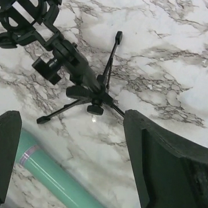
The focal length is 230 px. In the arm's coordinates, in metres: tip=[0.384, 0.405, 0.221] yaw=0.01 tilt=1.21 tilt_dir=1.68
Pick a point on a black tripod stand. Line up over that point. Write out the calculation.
Black tripod stand: pixel (77, 82)
Going straight down, the gripper lands at: (112, 142)
Offset right in the image ≈ -0.010 m
Offset up in the image ≈ 0.041 m
Image right, in the arm's axes = (cos(yaw), sin(yaw)) = (cos(0.01), sin(0.01)) = (1.000, 0.010)
Image up, in the arm's axes = (-sin(yaw), cos(yaw)) = (-0.010, 1.000)
Move = offset right · image right + offset up · image up = -0.010 · (1.000, 0.010) + 0.041 · (-0.010, 1.000) = (-0.010, 0.041) m
Goal = tip + move = (0.384, 0.405) + (-0.010, 0.041) = (0.374, 0.446) m
Distance to move = √((-0.010)² + 0.041²) = 0.042 m
Lined up before moving (within 0.02 m)? 0.042 ≥ 0.02, so no
